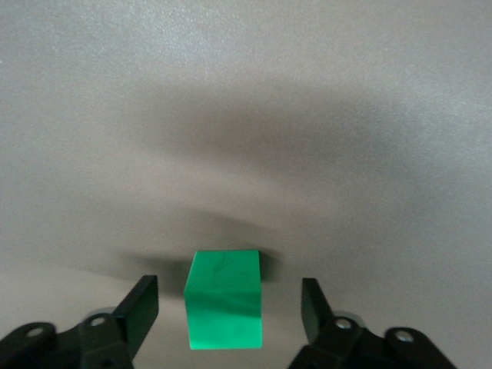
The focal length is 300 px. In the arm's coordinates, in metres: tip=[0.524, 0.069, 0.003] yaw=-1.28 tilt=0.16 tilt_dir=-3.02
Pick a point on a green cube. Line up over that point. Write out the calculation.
Green cube: at (224, 297)
Spot straight below the gripper: (229, 300)
Error right in the image ≈ 0.002 m
Error up in the image ≈ 0.023 m
Image right, in the arm's axes = (cos(yaw), sin(yaw)) = (cos(-1.28), sin(-1.28)) = (0.287, -0.958)
Image up, in the arm's axes = (-sin(yaw), cos(yaw)) = (0.958, 0.287)
Move = error right × image right + error up × image up = 0.002 × (0.287, -0.958) + 0.023 × (0.958, 0.287) = (0.023, 0.005) m
Goal = tip + move = (0.524, 0.069) + (0.023, 0.005) = (0.547, 0.074) m
Length of the move = √(0.023² + 0.005²) = 0.024 m
Lined up to begin with (within 0.02 m)? 0.024 ≥ 0.02, so no
